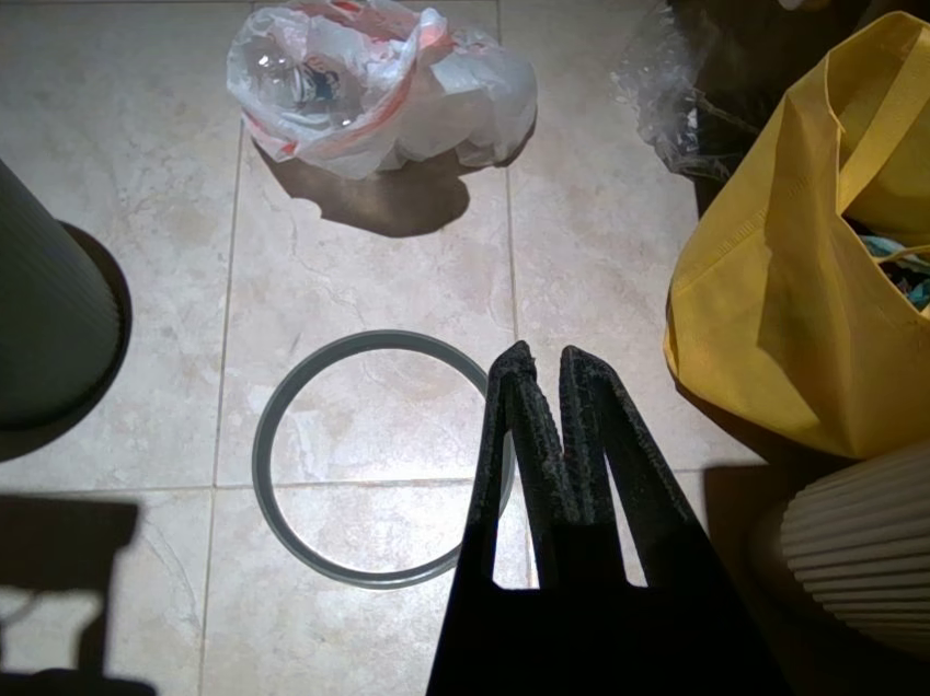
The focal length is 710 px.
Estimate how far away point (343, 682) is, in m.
0.640
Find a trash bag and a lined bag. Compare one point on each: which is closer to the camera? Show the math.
Trash bag: pixel (369, 85), depth ≈ 59.0 cm
Lined bag: pixel (899, 146), depth ≈ 49.3 cm
Compare the depths: 49.3 < 59.0
Closer to the camera: lined bag
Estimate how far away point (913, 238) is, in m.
0.556
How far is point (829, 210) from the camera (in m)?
0.433
